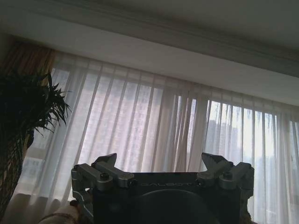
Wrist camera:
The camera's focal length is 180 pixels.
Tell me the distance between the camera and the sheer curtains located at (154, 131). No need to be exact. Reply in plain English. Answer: The depth of the sheer curtains located at (154, 131) is 2.5m.
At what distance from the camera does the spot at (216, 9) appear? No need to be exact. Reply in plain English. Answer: Looking through the camera, the spot at (216, 9) is about 1.6m away.
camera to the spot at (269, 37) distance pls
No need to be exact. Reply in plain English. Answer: The camera is separated from the spot at (269, 37) by 1.8m.
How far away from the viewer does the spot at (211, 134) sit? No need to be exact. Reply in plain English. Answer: Along the camera's viewing axis, the spot at (211, 134) is 2.7m out.
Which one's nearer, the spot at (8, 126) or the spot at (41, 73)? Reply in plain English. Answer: Of the spot at (8, 126) and the spot at (41, 73), the shallower in depth is the spot at (8, 126).
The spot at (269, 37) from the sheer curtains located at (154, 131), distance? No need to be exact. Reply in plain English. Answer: Going straight from the spot at (269, 37) to the sheer curtains located at (154, 131) covers 1.7m.
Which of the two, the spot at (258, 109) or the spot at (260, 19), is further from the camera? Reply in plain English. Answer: In terms of distance to the camera, between the spot at (258, 109) and the spot at (260, 19) the larger belongs to the spot at (258, 109).
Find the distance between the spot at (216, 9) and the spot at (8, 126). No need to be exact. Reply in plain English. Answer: Going straight from the spot at (216, 9) to the spot at (8, 126) covers 2.1m.
